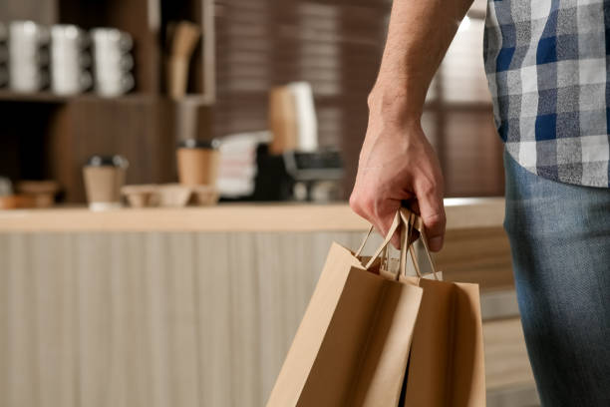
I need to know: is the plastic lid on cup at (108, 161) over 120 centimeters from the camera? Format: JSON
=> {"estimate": true}
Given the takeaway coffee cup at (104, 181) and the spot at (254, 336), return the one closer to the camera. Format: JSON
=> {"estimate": "spot at (254, 336)"}
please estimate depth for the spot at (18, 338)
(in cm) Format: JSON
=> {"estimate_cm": 252.2}
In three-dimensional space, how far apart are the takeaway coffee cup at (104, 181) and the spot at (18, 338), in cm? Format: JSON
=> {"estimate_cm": 43.0}
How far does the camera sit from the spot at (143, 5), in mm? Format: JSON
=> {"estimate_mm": 4106}
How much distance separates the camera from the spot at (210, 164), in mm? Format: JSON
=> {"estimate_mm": 2768}
